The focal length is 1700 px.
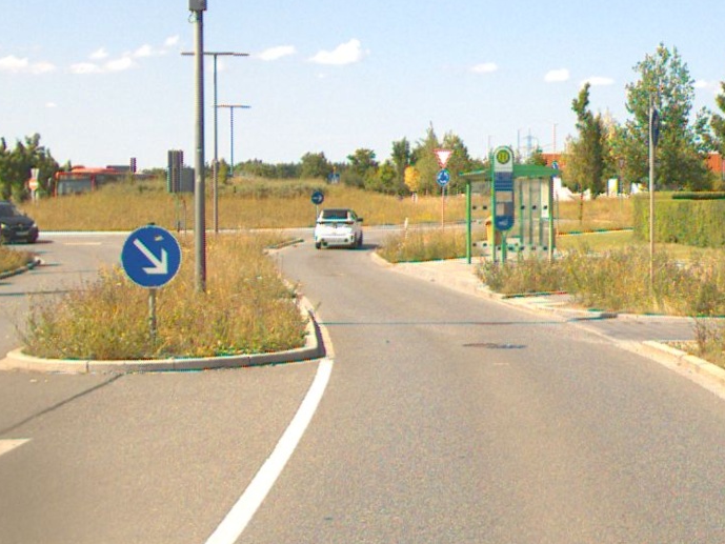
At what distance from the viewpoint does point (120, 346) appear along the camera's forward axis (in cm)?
1687

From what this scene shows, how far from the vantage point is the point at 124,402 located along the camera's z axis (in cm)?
1410

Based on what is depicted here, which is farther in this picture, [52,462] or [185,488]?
[52,462]

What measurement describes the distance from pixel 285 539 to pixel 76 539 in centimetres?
97

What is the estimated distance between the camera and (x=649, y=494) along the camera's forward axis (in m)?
9.30

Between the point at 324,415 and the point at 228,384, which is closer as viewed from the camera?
the point at 324,415

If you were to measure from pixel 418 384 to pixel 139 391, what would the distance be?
7.96ft

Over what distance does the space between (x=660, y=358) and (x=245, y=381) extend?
5012 mm

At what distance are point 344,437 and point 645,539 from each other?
13.5 ft

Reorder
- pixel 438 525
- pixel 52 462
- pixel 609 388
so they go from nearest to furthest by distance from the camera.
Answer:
pixel 438 525
pixel 52 462
pixel 609 388

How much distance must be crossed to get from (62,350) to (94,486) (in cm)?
755

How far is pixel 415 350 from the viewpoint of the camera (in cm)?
1949

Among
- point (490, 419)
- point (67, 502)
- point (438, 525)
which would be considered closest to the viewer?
point (438, 525)

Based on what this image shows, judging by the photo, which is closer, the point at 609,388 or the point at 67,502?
the point at 67,502

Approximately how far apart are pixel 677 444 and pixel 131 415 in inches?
168

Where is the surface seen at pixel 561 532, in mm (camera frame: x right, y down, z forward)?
(954, 1197, 8177)

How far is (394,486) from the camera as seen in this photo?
32.0 ft

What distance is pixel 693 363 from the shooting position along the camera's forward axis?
55.8 ft

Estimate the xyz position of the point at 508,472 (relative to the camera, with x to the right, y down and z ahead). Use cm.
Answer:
(87, 115, 1018)

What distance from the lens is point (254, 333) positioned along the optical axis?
58.3 feet

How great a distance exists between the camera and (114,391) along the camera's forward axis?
15027mm

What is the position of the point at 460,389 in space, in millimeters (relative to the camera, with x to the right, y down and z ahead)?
(857, 990, 14981)

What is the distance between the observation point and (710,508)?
8.92 metres
